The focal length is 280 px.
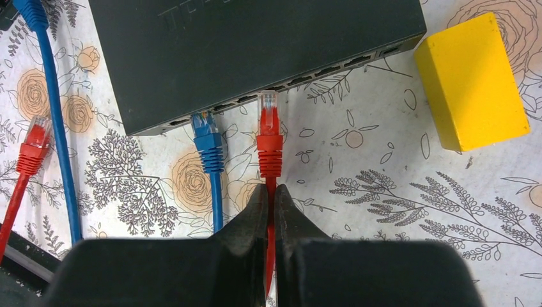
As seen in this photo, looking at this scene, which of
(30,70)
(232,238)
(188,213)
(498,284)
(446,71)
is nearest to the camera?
(232,238)

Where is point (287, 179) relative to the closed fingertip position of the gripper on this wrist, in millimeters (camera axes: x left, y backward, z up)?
(-9, -9, 5)

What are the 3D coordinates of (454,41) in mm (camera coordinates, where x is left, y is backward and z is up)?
(-73, -110, 46)

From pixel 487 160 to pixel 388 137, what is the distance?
0.152 ft

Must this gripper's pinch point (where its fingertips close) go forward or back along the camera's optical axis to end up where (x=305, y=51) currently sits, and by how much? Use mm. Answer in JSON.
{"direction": "back", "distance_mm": 22}

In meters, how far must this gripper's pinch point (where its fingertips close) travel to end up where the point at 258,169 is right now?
0.019

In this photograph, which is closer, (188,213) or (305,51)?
(305,51)

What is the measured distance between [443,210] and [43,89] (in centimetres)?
27.5

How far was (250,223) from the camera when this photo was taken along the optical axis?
0.298 ft

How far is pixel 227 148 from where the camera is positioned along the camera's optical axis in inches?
6.56

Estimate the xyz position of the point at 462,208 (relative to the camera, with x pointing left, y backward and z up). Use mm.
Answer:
(-94, -136, -25)

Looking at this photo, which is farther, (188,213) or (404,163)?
(188,213)

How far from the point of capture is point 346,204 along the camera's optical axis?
15.1cm

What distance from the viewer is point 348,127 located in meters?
0.147

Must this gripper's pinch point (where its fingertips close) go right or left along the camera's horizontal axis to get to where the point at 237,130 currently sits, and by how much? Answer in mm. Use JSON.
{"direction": "left", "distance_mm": 21}

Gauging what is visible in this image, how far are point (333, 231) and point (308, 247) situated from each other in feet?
0.420

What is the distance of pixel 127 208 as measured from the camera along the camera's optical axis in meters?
0.191

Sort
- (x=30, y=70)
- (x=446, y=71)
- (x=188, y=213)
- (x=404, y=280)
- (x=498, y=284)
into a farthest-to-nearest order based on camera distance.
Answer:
(x=30, y=70) > (x=188, y=213) > (x=498, y=284) > (x=446, y=71) > (x=404, y=280)

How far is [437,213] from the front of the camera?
139 mm

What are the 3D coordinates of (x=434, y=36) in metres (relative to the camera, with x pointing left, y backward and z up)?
(-0.066, -0.112, 0.049)

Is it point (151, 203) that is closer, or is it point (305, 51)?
point (305, 51)

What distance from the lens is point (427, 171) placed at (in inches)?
5.46

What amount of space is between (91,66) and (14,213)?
12.3 cm

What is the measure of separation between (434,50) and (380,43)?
0.021 m

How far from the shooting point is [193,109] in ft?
0.470

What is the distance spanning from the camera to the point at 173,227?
0.182 meters

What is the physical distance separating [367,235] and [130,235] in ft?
0.517
